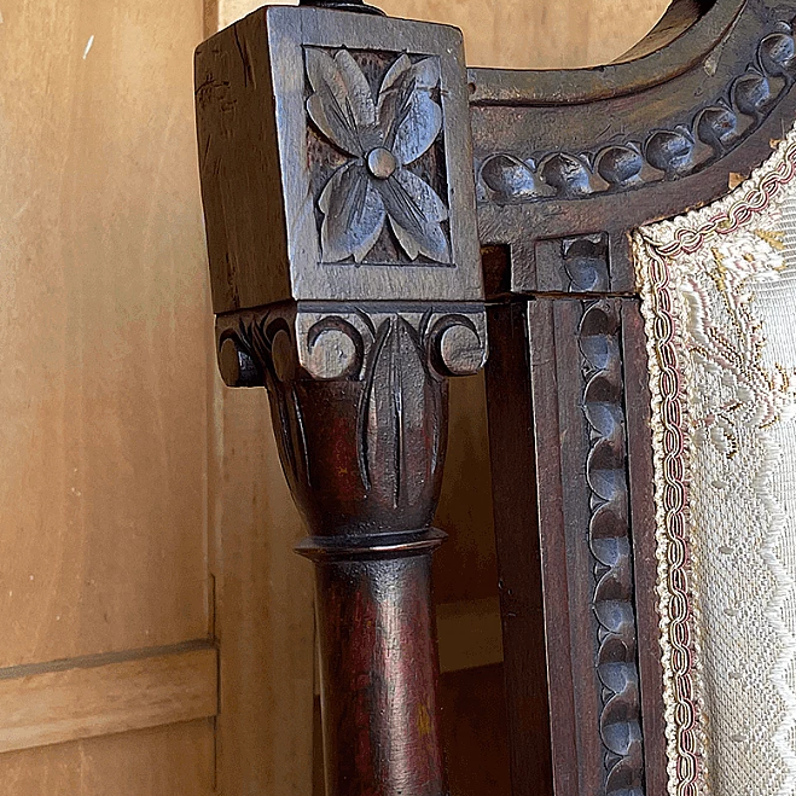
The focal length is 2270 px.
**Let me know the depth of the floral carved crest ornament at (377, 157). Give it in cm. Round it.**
58cm

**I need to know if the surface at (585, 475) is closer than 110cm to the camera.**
yes

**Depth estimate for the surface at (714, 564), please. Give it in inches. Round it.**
25in

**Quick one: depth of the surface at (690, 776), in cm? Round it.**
64cm

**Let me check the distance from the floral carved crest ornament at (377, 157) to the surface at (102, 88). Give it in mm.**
240mm

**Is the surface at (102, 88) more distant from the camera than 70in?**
no

